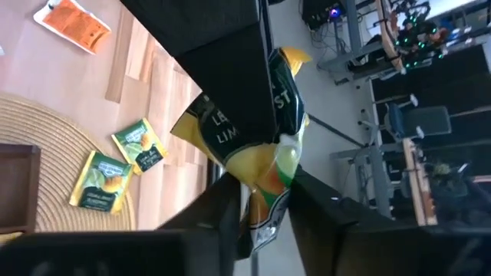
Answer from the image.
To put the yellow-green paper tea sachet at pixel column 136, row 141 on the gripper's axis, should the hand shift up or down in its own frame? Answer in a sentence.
In the end effector's frame, the vertical direction toward the yellow-green paper tea sachet at pixel column 136, row 141 is down.
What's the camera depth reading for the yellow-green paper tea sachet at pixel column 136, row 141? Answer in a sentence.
The yellow-green paper tea sachet at pixel column 136, row 141 is at a depth of 15.9 inches.
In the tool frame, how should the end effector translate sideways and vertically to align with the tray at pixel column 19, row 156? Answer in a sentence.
The sideways and vertical offset from the gripper's axis to the tray at pixel column 19, row 156 is 10.2 inches to the left and 2.4 inches down.
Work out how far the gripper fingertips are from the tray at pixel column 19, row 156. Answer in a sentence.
The straight-line distance between the gripper tips and the tray is 12.1 inches.
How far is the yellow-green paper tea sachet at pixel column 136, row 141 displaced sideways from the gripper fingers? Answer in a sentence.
With respect to the gripper tips, the lateral displacement of the yellow-green paper tea sachet at pixel column 136, row 141 is 7.3 inches to the left.
